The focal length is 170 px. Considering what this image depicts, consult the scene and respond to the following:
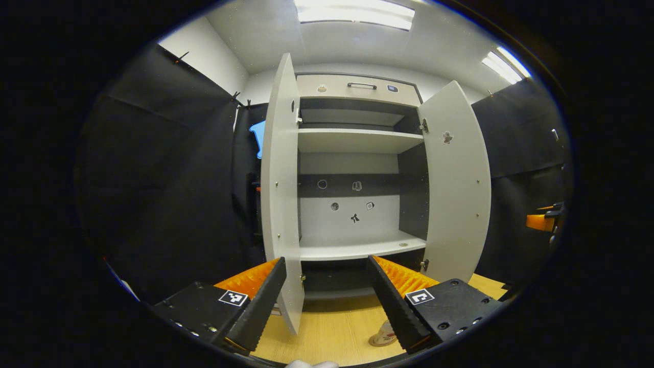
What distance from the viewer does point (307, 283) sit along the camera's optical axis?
21.80 inches

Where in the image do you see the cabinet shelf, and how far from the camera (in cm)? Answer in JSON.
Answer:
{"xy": [357, 249], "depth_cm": 51.3}

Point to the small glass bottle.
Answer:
(382, 337)

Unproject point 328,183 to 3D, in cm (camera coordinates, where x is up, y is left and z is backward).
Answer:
(1.6, 1.0, -70.7)

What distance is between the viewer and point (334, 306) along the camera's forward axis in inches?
19.67

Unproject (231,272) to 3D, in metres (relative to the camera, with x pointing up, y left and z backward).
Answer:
(-0.616, 0.630, -0.780)

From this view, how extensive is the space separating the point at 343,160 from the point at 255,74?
1718 millimetres

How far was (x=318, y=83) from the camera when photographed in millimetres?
461

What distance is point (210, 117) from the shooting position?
2.200ft

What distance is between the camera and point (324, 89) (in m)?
0.462

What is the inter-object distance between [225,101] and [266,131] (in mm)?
954

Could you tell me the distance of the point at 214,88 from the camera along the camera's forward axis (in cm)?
61.3

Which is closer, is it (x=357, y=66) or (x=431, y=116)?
(x=431, y=116)

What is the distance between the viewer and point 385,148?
655mm

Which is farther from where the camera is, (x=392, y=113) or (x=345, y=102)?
(x=392, y=113)

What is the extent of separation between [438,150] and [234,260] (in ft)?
4.084

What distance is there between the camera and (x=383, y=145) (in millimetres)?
613

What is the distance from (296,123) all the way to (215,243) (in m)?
0.837

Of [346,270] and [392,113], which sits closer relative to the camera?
[392,113]
